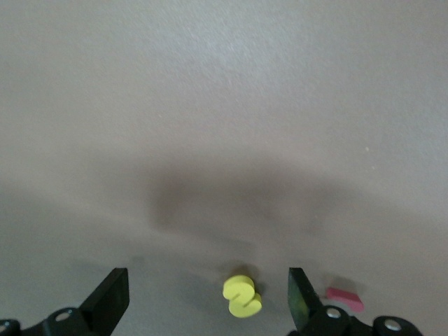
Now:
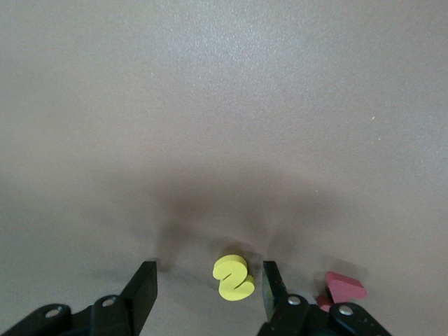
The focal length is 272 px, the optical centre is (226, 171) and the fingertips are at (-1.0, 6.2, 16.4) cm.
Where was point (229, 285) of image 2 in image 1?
[238, 304]
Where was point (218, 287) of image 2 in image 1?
[227, 306]
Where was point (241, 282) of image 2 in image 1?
[249, 300]
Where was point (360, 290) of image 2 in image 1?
[358, 304]
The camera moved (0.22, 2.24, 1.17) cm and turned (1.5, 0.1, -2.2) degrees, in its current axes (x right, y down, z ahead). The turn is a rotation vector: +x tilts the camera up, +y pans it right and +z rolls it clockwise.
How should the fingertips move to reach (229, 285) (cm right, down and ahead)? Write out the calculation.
Match in image 1: (238, 304)
Lens distortion: small
Without the rotation = (238, 304) rotated by (-1.5, -0.1, 2.2) degrees = (232, 313)
Parallax in y = 313 - 285 = 28 px
Pixels from centre = 313 - 171 = 142 px
Depth = (focal length * move down - pixels from centre * move ahead) / parallax = (272 * 2.24 - 142 * 1.17) / 28 = (609.28 - 166.14) / 28 = 443.14 / 28 = 15.8 cm
Right of the camera = (x - centre x) * depth / focal length = (229 - 226) * 15.8 / 272 = 0.2 cm
Down from the camera = (y - centre y) * depth / focal length = (285 - 171) * 15.8 / 272 = 6.6 cm
From the fingertips = (right, down, depth) - fingertips = (0.2, 6.6, 15.8) - (-1.0, 6.2, 16.4) = (1.2, 0.4, -0.6) cm
Is that point where the fingertips would close? yes
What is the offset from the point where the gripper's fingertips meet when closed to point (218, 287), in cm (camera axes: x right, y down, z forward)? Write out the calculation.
Match in image 1: (227, 306)
Lens distortion: small
Without the rotation = (227, 306) rotated by (-1.5, -0.1, 2.2) degrees = (221, 315)
Parallax in y = 315 - 287 = 28 px
Pixels from centre = 315 - 171 = 144 px
Depth = (focal length * move down - pixels from centre * move ahead) / parallax = (272 * 2.24 - 144 * 1.17) / 28 = (609.28 - 168.48) / 28 = 440.8 / 28 = 15.7 cm
Right of the camera = (x - centre x) * depth / focal length = (218 - 226) * 15.7 / 272 = -0.5 cm
Down from the camera = (y - centre y) * depth / focal length = (287 - 171) * 15.7 / 272 = 6.7 cm
From the fingertips = (right, down, depth) - fingertips = (-0.5, 6.7, 15.7) - (-1.0, 6.2, 16.4) = (0.5, 0.5, -0.7) cm
Is that point where the fingertips would close? yes
